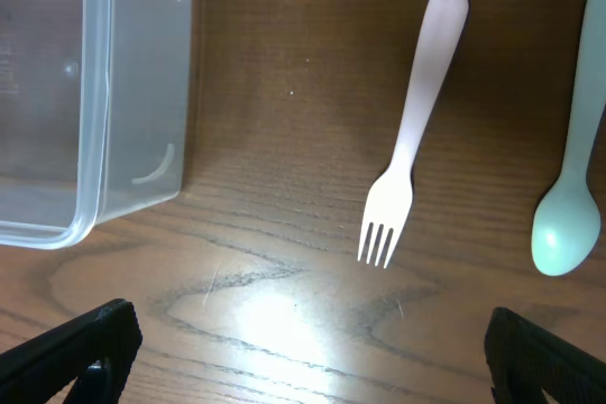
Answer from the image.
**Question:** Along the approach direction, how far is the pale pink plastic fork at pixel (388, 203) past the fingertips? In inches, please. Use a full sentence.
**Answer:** The fingertips would draw even with the pale pink plastic fork at pixel (388, 203) after a forward move of 5.0 in.

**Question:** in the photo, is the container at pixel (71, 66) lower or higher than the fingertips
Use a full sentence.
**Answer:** The container at pixel (71, 66) is higher in the photo.

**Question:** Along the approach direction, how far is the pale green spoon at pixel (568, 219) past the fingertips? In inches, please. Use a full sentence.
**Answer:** The fingertips would draw even with the pale green spoon at pixel (568, 219) after a forward move of 4.1 in.

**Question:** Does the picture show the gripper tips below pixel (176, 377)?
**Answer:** No.

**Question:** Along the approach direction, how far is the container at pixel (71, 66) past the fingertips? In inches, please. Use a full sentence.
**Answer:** The fingertips would draw even with the container at pixel (71, 66) after a forward move of 7.1 in.

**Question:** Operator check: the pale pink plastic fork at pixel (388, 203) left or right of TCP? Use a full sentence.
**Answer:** The pale pink plastic fork at pixel (388, 203) lies to the gripper's right.

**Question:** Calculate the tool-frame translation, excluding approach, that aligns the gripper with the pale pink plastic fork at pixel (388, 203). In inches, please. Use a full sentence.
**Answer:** Move the gripper 1.9 in to the right and 0.8 in down.

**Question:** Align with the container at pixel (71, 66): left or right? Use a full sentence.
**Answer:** The side of the gripper that the container at pixel (71, 66) is on is the left.

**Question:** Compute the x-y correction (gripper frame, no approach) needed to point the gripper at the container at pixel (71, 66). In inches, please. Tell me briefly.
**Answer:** It's 6.2 in to the left and 2.1 in up.

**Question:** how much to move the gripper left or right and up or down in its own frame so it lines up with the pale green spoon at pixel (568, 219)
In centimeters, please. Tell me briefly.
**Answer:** Go 14.3 cm to the right and 2.0 cm down.

